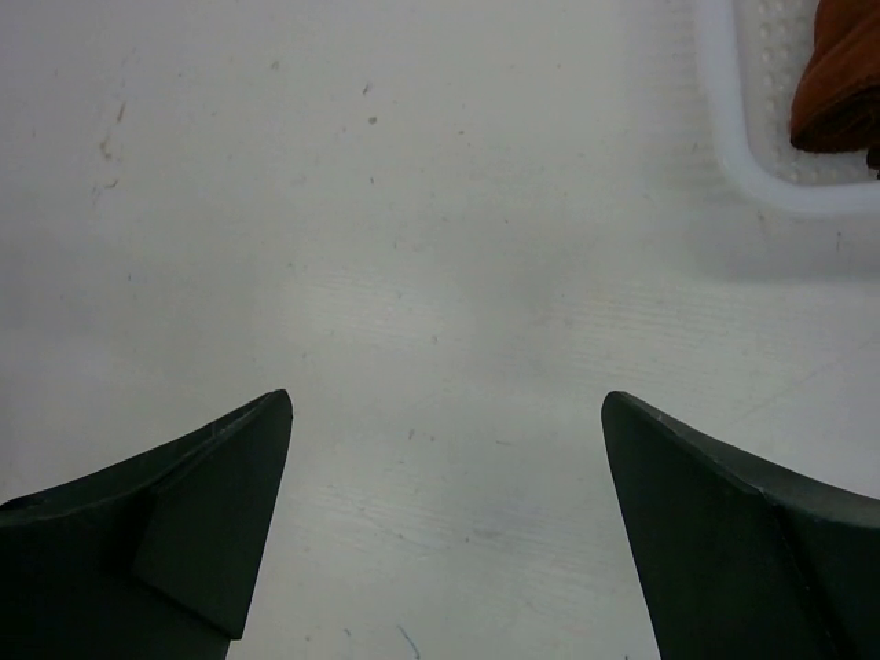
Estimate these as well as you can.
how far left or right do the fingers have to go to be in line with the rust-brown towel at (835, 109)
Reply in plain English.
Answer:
Around 7.6 in to the right.
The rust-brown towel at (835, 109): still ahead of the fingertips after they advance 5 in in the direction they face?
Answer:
Yes.
